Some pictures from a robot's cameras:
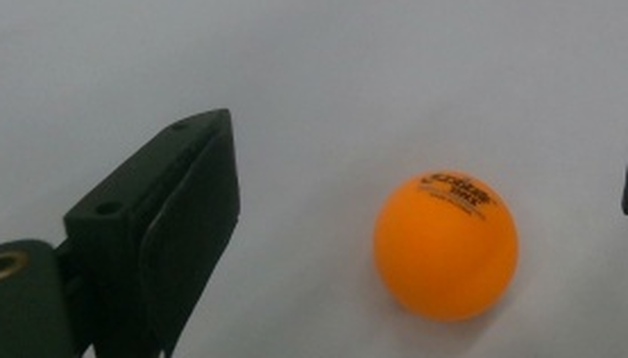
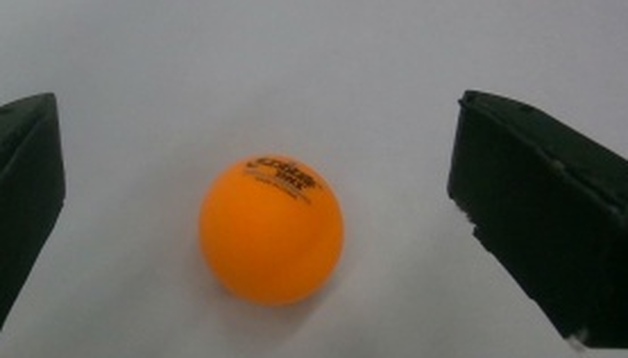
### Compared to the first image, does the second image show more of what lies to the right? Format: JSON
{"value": "yes"}

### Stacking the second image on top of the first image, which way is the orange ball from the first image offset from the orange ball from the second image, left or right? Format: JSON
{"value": "right"}

